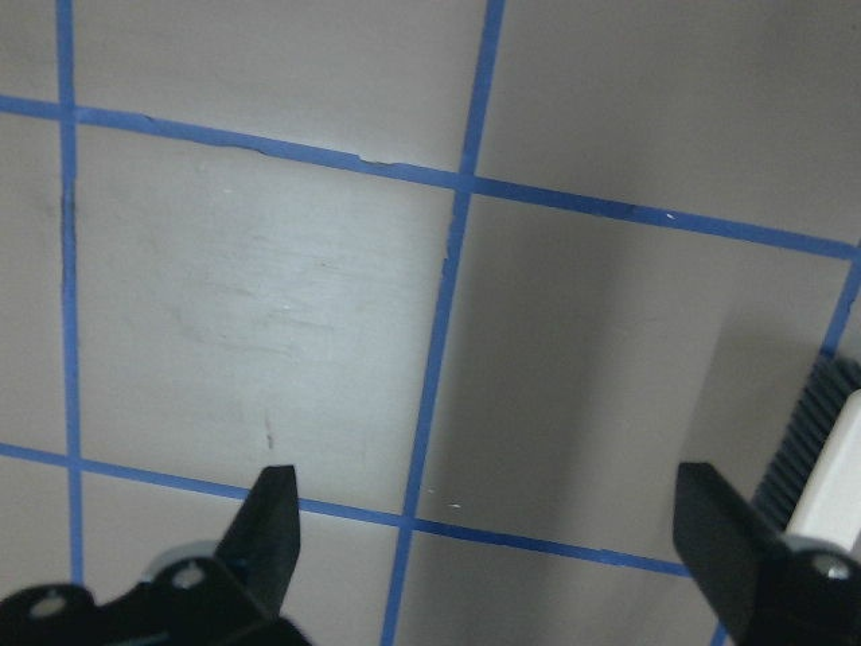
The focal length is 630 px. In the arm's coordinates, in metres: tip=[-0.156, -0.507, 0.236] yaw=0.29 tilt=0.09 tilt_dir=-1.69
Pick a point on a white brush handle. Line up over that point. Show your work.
White brush handle: pixel (826, 514)
Spot straight below the gripper: (481, 273)
Offset right in the image ≈ 0.201 m
Offset up in the image ≈ -0.136 m
Image right, in the arm's axes = (cos(yaw), sin(yaw)) = (cos(0.29), sin(0.29)) = (0.958, 0.286)
Image up, in the arm's axes = (-sin(yaw), cos(yaw)) = (-0.286, 0.958)
Move = offset right × image right + offset up × image up = 0.201 × (0.958, 0.286) + (-0.136) × (-0.286, 0.958) = (0.231, -0.073) m
Goal = tip + move = (-0.156, -0.507) + (0.231, -0.073) = (0.075, -0.580) m
Distance to move = √(0.231² + (-0.073)²) = 0.242 m
Lined up to begin with (within 0.02 m)? 0.242 ≥ 0.02, so no
